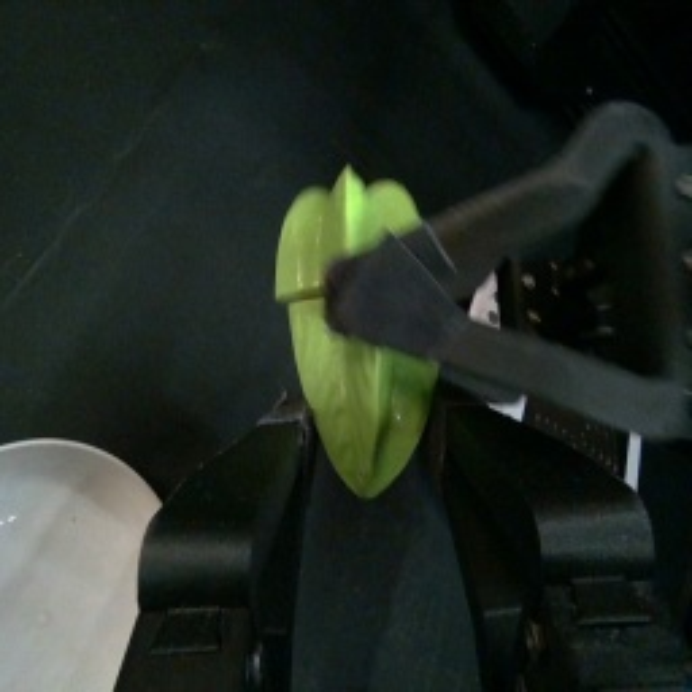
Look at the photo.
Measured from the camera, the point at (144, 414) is 22.7 centimetres away.
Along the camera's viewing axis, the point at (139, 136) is 25.9 centimetres out.
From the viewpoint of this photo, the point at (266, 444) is 10.0 centimetres away.
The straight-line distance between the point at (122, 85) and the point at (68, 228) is 8.1 centimetres.
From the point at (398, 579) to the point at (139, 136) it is 26.7 centimetres.
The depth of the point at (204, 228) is 26.6 centimetres.
